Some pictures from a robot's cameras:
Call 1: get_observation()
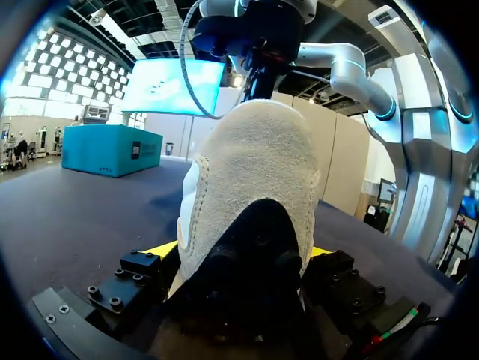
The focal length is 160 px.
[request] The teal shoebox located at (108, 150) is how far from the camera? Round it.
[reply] 30 cm.
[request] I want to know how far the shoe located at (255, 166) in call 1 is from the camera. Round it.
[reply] 7 cm.
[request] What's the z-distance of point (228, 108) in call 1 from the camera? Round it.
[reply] 215 cm.
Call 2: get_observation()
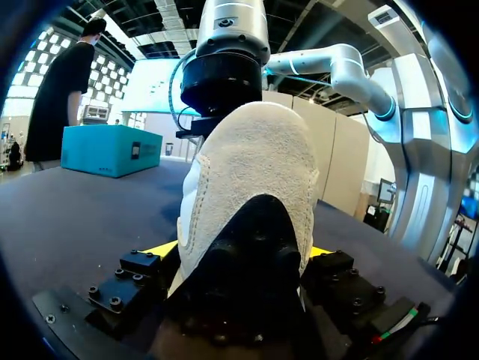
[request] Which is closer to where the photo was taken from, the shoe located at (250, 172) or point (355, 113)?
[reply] The shoe located at (250, 172).
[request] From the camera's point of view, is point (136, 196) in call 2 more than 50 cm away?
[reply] No.
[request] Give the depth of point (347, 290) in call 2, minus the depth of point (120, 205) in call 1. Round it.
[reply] -15 cm.
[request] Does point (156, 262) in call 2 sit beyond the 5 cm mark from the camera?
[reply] Yes.
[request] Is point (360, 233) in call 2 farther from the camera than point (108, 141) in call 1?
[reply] No.
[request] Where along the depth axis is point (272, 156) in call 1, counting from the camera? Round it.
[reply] 7 cm.
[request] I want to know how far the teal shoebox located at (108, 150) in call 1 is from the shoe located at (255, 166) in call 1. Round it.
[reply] 43 cm.
